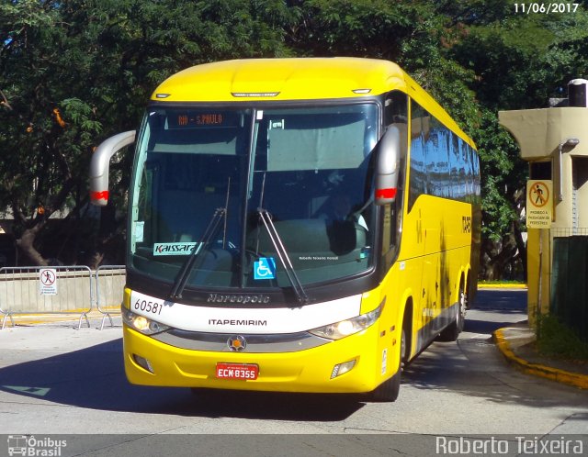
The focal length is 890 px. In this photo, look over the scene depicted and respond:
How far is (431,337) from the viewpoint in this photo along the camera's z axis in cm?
1288

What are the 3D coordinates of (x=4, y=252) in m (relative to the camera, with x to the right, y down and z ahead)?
(-15.02, 1.26, 46.12)

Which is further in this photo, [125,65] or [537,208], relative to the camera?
[125,65]

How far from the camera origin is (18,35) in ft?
90.3

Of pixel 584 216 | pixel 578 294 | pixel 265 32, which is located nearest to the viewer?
pixel 578 294

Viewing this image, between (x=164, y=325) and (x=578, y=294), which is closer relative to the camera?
(x=164, y=325)

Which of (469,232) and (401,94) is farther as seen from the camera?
(469,232)

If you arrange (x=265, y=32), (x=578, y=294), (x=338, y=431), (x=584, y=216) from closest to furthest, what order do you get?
(x=338, y=431), (x=578, y=294), (x=584, y=216), (x=265, y=32)

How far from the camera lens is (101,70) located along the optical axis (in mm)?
26797

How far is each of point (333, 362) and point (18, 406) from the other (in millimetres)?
3933

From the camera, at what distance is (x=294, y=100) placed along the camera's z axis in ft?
30.2

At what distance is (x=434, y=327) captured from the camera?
42.7 feet

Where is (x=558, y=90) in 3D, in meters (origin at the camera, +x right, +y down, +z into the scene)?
(9.15, -4.79, 30.83)

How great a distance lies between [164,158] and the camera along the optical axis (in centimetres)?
931

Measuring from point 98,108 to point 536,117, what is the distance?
16.3 meters

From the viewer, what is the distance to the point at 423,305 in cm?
1183

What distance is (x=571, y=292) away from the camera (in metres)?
13.6

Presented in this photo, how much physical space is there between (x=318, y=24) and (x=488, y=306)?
11.2 meters

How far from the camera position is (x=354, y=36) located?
2838 centimetres

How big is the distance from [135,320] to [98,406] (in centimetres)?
155

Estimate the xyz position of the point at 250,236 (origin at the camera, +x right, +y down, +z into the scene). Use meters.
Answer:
(-0.44, 0.08, 8.90)

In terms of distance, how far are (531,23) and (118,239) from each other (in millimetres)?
17418

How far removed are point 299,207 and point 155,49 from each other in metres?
18.5
